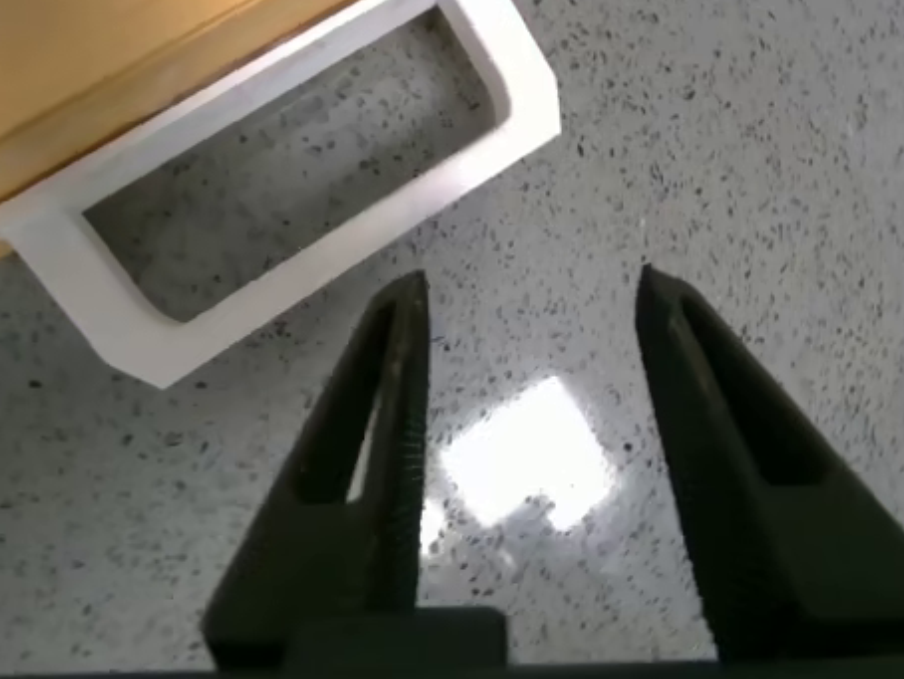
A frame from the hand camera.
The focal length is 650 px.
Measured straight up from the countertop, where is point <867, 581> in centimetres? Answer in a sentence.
It's 17 centimetres up.
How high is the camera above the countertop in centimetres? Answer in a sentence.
The camera is at 22 centimetres.
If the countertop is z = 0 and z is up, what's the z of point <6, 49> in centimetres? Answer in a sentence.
Its height is 8 centimetres.
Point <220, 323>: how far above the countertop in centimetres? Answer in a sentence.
Its height is 4 centimetres.
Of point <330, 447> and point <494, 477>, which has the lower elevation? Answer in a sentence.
It's point <494, 477>.
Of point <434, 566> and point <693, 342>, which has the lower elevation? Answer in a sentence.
It's point <434, 566>.
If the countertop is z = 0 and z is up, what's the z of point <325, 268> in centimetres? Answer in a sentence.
Its height is 4 centimetres.
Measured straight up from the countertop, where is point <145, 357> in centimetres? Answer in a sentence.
Its height is 4 centimetres.
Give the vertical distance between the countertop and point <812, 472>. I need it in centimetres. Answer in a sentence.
Its height is 16 centimetres.
